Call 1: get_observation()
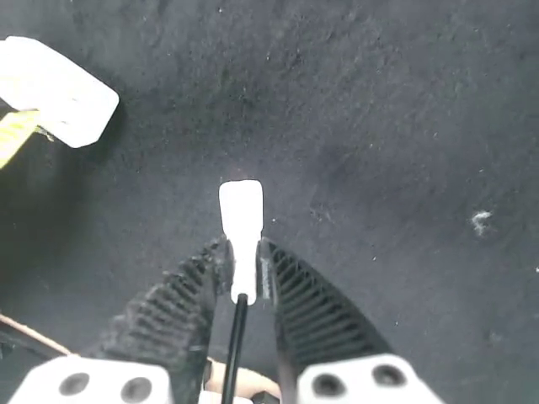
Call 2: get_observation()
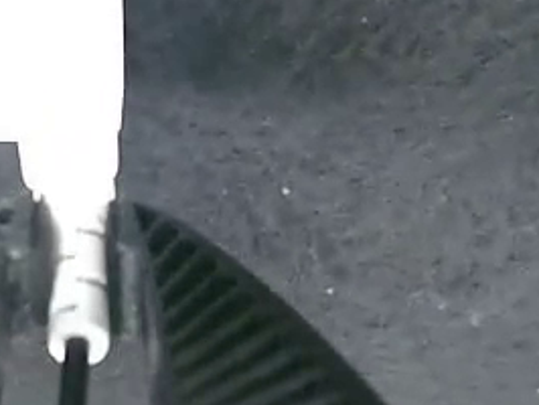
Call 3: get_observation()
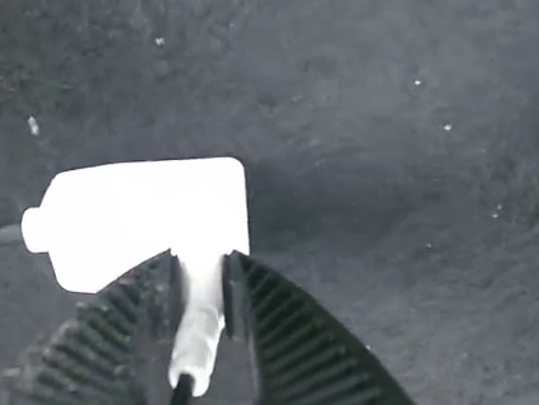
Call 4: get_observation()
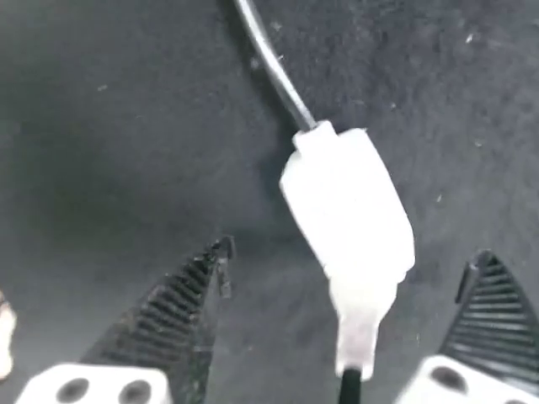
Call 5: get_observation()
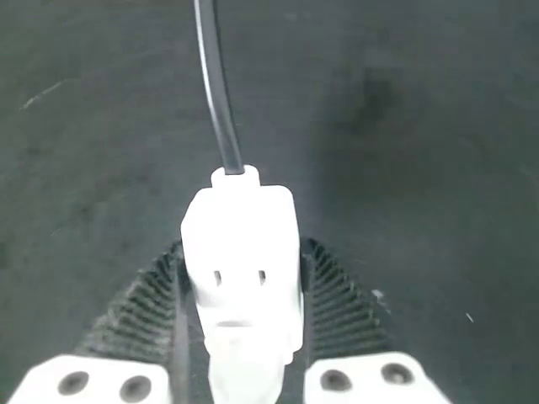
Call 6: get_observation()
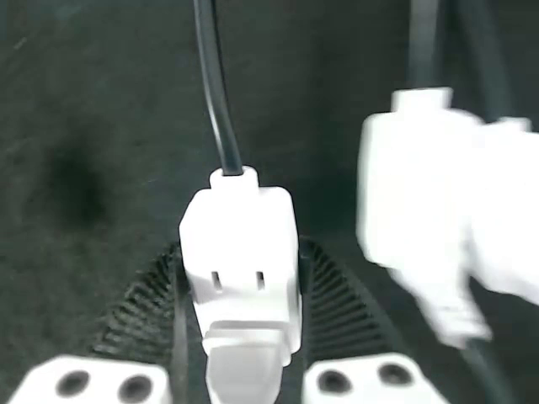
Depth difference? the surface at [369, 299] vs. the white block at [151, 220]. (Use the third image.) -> 2.9 cm
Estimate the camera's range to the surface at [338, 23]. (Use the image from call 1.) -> 17.6 cm
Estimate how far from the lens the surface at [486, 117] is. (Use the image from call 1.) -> 18.9 cm
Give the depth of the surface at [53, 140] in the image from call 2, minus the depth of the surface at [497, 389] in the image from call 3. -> -5.8 cm
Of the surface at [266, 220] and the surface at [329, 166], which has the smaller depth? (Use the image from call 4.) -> the surface at [329, 166]
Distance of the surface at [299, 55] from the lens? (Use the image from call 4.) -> 12.1 cm
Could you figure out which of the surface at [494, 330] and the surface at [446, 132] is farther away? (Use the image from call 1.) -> the surface at [494, 330]
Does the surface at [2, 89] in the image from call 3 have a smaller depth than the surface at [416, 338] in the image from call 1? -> yes
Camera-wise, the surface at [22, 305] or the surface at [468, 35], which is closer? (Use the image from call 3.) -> the surface at [468, 35]
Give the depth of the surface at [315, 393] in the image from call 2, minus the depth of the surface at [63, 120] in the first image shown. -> -7.3 cm
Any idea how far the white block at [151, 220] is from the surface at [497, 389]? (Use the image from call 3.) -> 12.5 cm
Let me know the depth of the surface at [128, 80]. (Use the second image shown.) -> 16.1 cm
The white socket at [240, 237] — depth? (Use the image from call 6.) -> 10.6 cm
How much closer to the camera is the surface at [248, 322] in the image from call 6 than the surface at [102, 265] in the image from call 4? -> 5.0 cm
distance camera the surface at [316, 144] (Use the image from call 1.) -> 19.5 cm
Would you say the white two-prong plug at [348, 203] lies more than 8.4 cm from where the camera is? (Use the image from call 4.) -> yes
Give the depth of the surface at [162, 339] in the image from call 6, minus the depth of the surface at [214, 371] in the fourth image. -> -11.2 cm
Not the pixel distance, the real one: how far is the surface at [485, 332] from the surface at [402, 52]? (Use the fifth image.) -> 14.7 cm
